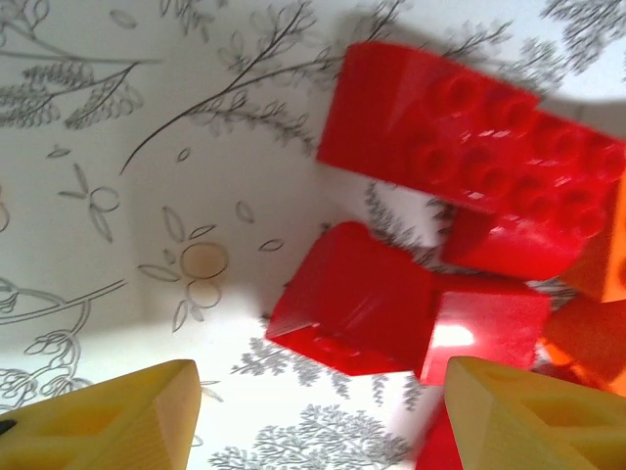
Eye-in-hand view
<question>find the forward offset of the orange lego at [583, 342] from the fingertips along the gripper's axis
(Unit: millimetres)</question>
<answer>about 25 millimetres</answer>
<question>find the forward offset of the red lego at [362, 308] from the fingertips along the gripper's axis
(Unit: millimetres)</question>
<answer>about 7 millimetres</answer>
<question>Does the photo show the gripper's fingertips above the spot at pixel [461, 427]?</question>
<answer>yes</answer>
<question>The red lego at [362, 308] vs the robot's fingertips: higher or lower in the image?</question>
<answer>higher</answer>
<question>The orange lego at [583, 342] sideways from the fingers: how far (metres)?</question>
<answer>right: 0.084 metres</answer>
